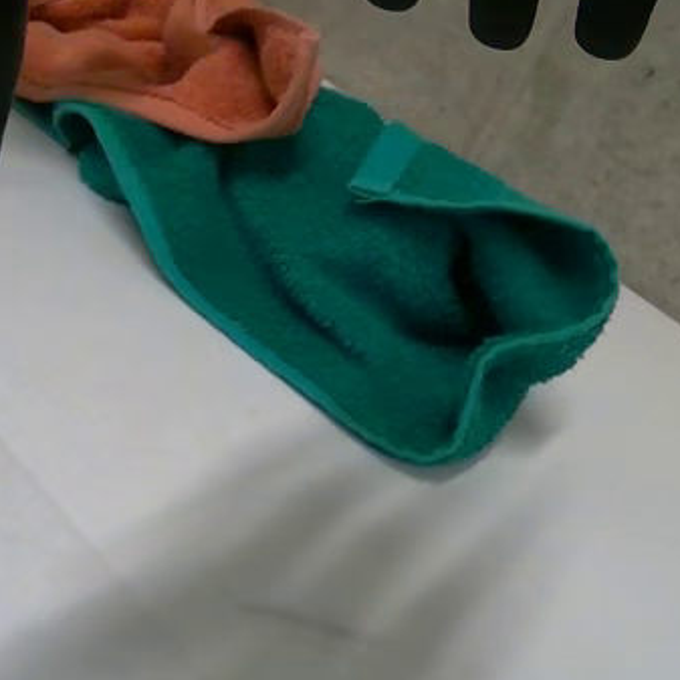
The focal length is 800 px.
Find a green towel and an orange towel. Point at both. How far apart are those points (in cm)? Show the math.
Green towel: at (374, 267), depth: about 35.7 cm
Orange towel: at (235, 65), depth: about 38.9 cm
Offset across the image: about 12.2 cm
Depth offset = 38.9 - 35.7 = 3.2 cm
Distance = sqrt(offset across the image^2 + depth offset^2) = sqrt(12.2^2 + 3.2^2) = 12.6 cm
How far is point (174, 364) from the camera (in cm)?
29.6
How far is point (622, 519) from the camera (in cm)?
34.1
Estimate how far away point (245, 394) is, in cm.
29.9
